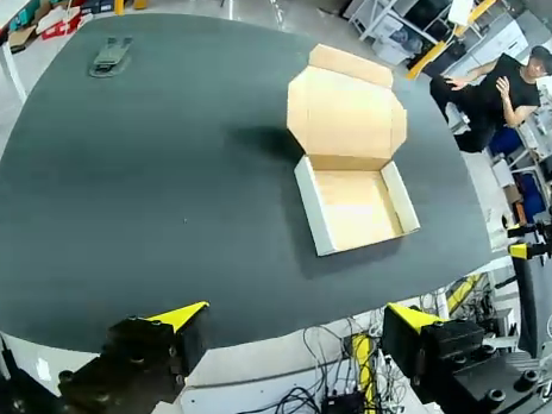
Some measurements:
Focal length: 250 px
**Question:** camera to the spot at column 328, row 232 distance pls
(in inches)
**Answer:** That's 12.6 in.

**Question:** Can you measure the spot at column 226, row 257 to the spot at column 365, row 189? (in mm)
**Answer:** Around 270 mm.

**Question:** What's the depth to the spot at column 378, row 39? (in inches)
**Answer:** I'd estimate 94.5 in.

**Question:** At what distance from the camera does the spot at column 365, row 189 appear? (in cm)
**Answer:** Close to 42.7 cm.

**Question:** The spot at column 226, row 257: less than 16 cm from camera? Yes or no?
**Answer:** no

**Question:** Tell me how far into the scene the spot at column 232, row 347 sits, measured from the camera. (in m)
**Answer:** Maybe 0.880 m.

